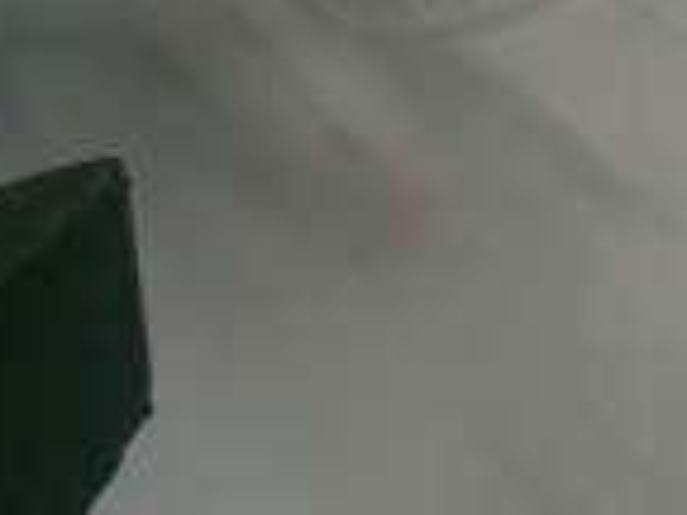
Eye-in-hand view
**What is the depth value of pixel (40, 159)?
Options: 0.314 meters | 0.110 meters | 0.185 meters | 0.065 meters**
0.314 meters

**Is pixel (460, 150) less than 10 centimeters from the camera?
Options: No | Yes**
No

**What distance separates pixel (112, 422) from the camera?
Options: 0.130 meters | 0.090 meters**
0.090 meters

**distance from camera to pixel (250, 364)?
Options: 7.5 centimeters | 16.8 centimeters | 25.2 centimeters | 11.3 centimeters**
25.2 centimeters

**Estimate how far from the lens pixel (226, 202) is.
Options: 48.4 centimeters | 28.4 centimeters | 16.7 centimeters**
28.4 centimeters

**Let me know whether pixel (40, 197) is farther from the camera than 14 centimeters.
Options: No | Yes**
No

